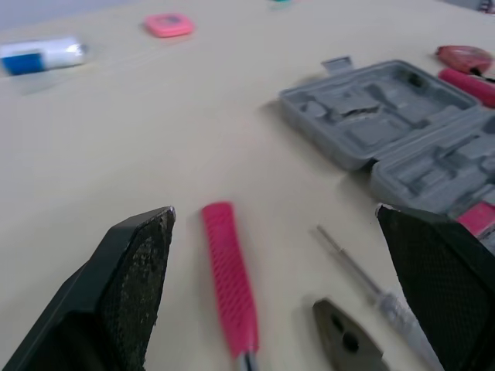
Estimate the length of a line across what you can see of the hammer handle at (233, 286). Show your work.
Physical size ~ 2.1 cm
Edge pixels: (214, 290), (249, 284)
Size in the image = sqrt((249 - 214)**2 + (290 - 284)**2) = 36 px
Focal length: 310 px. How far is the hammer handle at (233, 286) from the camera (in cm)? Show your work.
Depth = focal length * physical size / size in the image = 310 * 2.1 / 36 = 18.1 cm
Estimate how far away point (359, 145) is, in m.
0.279
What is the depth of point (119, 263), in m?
0.062
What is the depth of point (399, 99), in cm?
35.1
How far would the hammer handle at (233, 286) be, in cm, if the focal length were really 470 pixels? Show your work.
Depth = focal length * physical size / size in the image = 470 * 2.1 / 36 = 27.4 cm
